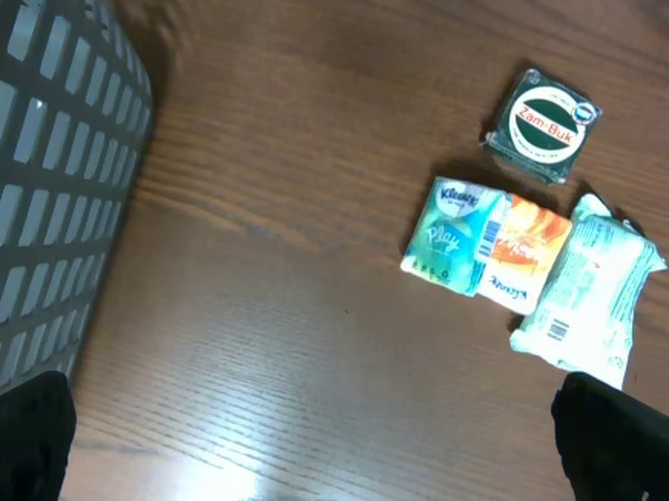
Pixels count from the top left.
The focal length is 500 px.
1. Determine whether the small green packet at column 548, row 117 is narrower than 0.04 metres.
Nope.
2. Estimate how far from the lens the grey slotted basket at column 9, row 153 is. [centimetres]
Approximately 19.9 centimetres.
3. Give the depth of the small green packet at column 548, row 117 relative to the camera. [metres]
Approximately 0.358 metres.
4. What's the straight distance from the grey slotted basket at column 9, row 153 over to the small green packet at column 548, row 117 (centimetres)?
Approximately 33.7 centimetres.
